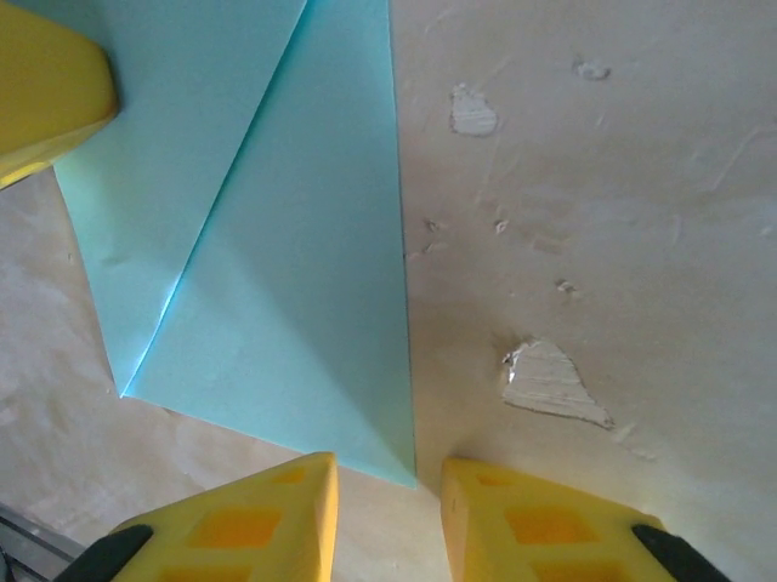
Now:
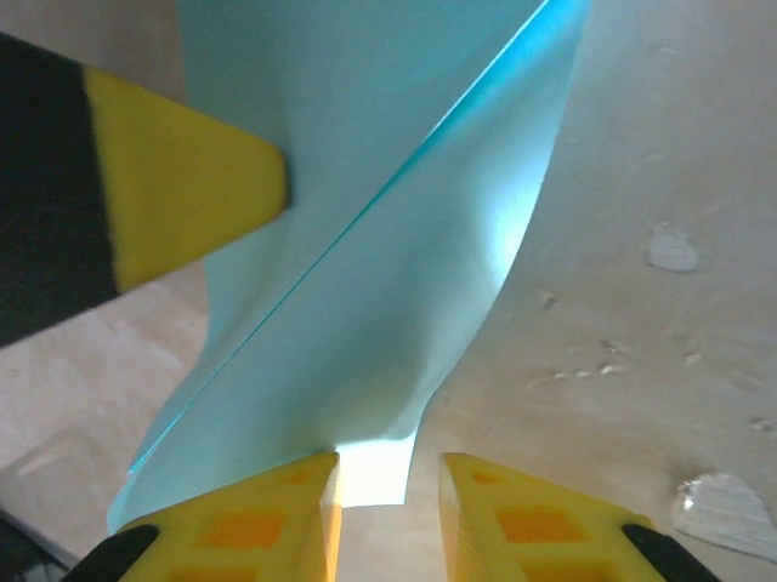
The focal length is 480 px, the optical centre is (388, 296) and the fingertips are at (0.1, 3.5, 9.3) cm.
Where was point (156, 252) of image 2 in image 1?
out of view
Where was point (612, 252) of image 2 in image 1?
[421, 123]
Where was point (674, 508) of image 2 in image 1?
[501, 381]
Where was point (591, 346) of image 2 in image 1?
[415, 225]
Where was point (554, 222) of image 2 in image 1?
[369, 97]
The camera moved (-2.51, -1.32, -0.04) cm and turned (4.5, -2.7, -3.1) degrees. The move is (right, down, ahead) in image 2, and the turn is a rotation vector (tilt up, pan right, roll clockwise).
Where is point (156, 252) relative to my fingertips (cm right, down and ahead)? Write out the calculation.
Match in image 1: out of view, so can't triangulate
Depth by eye ≈ 8.0 cm
Right of the camera = (x - centre x) × depth / focal length = (156 - 388) × 8.0 / 480 = -3.9 cm
Down from the camera = (y - centre y) × depth / focal length = (252 - 296) × 8.0 / 480 = -0.7 cm
Offset = (right, down, depth) - fingertips = (-3.9, -0.7, 8.0) - (0.1, 3.5, 9.3) = (-4.0, -4.2, -1.3) cm
Would closing now pinch that exact spot? no
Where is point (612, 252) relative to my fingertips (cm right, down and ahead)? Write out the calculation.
Match in image 1: (421, 123)
Lens distortion: small
With the camera's turn undone = (421, 123) rotated by (-4.5, 2.7, 3.1) degrees = (451, 166)
Shift in x = 451 - 612 = -161 px
Pixels from centre = 451 - 388 = 63 px
Depth = (focal length × move right - pixels from centre × move ahead) / shift = (480 × (-2.51) - 63 × (-0.04)) / (-161) = (-1204.8 - (-2.52)) / (-161) = -1202.28 / (-161) = 7.5 cm
Right of the camera = (x - centre x) × depth / focal length = (612 - 388) × 7.5 / 480 = 3.5 cm
Down from the camera = (y - centre y) × depth / focal length = (252 - 296) × 7.5 / 480 = -0.7 cm
Offset = (right, down, depth) - fingertips = (3.5, -0.7, 7.5) - (0.1, 3.5, 9.3) = (3.4, -4.2, -1.8) cm
Would closing now pinch that exact spot? no
